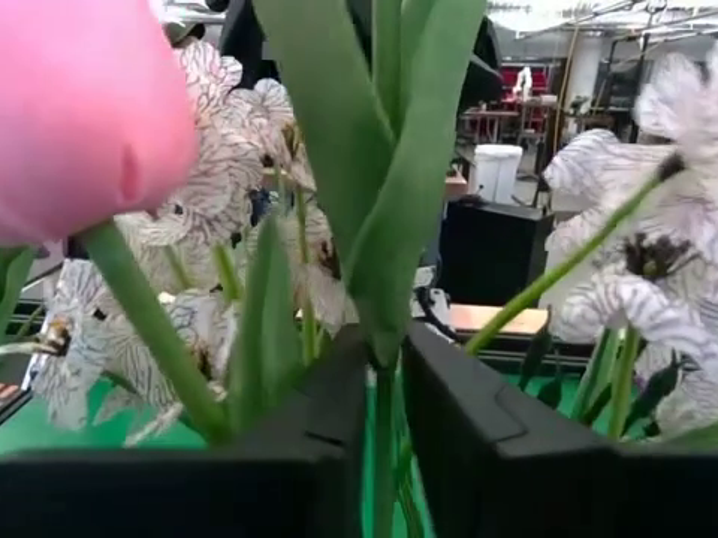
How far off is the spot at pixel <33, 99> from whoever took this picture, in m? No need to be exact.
0.07 metres or so.
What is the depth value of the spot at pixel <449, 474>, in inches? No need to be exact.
Close to 3 inches.
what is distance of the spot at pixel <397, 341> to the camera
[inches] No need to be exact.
The depth is 4 inches.
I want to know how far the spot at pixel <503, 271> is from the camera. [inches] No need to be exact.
That's 105 inches.
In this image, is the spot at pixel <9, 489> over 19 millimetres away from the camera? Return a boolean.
True
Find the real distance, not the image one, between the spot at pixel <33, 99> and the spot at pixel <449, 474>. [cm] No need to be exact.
Just about 8 centimetres.
